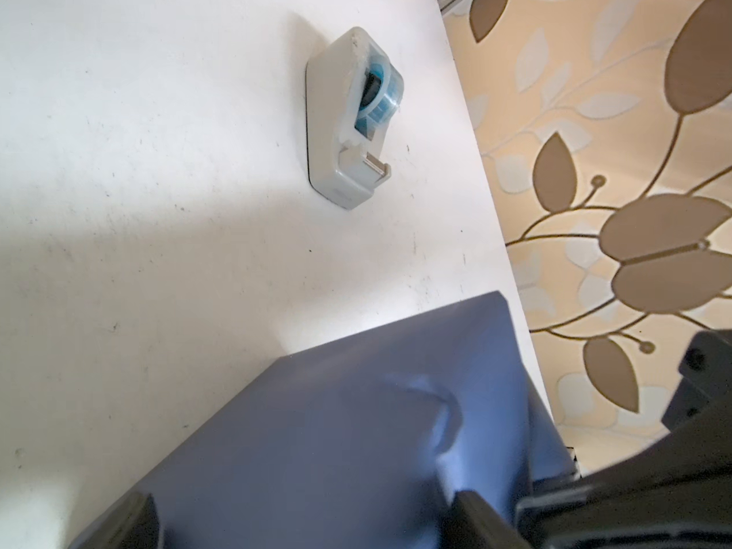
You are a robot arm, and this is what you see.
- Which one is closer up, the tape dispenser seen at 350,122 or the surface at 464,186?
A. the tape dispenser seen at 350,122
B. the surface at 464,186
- A
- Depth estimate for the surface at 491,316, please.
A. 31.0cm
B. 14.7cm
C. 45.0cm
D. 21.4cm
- B
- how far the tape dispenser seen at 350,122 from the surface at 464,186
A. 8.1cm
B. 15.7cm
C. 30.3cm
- C
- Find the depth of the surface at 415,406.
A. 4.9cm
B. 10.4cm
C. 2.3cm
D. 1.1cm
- B
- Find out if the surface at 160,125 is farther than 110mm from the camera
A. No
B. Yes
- B
